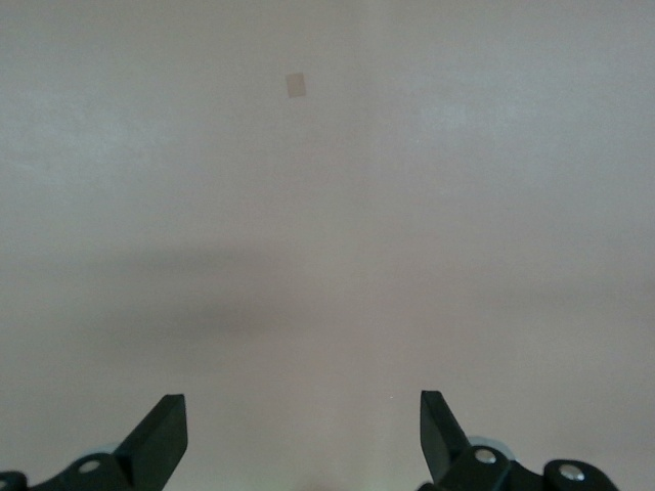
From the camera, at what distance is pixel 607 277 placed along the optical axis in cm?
56.8

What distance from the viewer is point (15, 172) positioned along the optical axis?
1.793 feet

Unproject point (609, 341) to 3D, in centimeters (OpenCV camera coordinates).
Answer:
(41.7, 13.6, 58.7)

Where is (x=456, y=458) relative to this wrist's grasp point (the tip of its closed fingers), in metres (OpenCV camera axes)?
(0.047, -0.002, -0.051)

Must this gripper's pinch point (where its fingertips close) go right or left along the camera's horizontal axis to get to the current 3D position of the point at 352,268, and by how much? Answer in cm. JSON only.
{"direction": "right", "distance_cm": 4.2}

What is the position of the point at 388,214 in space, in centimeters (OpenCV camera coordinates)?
(8.0, -5.0, 55.4)

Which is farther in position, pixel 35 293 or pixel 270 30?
pixel 35 293

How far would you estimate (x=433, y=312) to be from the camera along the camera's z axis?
1.910ft

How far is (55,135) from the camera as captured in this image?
53.6 cm

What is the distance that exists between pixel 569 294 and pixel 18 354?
0.83 meters

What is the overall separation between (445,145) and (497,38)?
14.8 centimetres

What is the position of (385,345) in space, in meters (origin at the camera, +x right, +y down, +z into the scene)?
(0.082, 0.143, 0.593)

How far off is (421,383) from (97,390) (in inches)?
19.73

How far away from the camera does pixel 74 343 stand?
59.7 centimetres

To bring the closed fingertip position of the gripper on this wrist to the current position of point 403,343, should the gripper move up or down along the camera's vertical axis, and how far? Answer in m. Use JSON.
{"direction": "down", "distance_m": 0.077}

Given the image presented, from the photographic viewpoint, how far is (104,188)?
0.55 m

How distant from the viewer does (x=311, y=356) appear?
0.60m

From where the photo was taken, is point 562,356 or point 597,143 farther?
point 562,356

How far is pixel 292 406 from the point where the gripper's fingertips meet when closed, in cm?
48.9

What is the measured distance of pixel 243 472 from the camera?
2.098ft

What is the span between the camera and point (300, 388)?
609 mm

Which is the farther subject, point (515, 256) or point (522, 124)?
point (515, 256)

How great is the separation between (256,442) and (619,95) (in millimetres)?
722

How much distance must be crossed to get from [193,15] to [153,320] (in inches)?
16.71

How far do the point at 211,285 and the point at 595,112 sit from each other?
0.58 m
